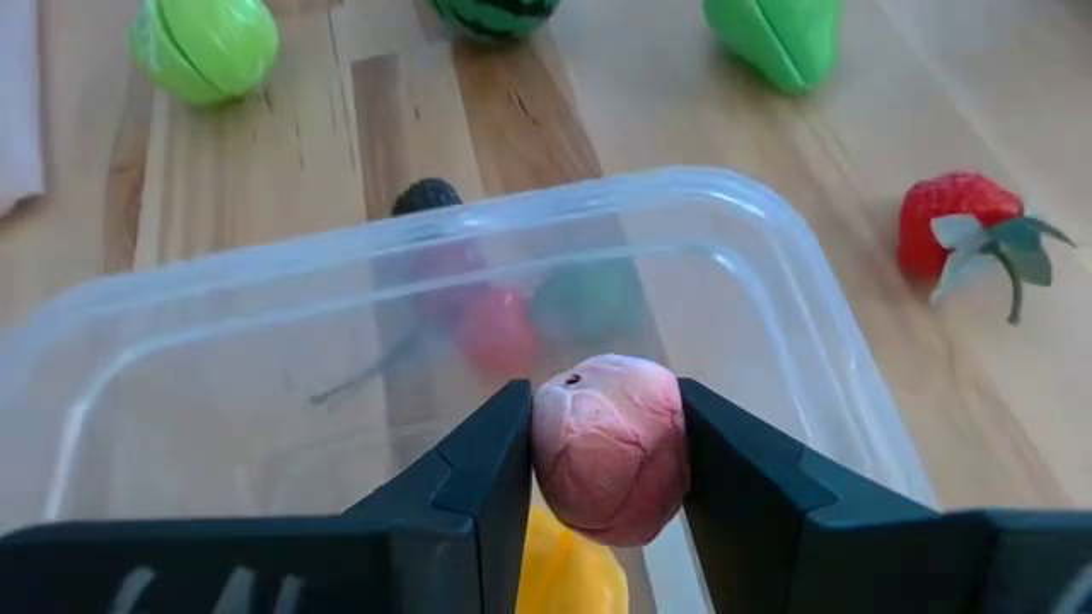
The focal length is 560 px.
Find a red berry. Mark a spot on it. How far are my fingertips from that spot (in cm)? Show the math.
Where the fingertips would meet: pixel (610, 403), depth ≈ 10.9 cm
Red berry: pixel (495, 335), depth ≈ 17.7 cm
Ahead = object depth − fingertip depth = 17.7 − 10.9 = 6.8 cm
Right of the fingertips ≈ -3.0 cm
Down from the fingertips ≈ -1.0 cm
Total distance = √(ahead² + right² + down²) = √(6.8² + (-3.0)² + (-1.0)²) = 7.5 cm
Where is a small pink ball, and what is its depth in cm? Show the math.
Position in the image: (608, 432)
Edges: (610, 355), (610, 544)
Size in pixels = 544 − 355 = 189 px
Actual size ≈ 3.1 cm
Distance from the camera = focal length × actual size ÷ size in pixels = 560 × 3.1 ÷ 189 = 9.2 cm
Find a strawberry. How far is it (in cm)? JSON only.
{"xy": [968, 227], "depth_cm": 15.2}
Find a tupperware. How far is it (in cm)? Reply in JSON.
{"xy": [173, 420], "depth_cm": 17.3}
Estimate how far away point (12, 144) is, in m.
0.22
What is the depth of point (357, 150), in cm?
21.8
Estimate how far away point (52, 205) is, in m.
0.22
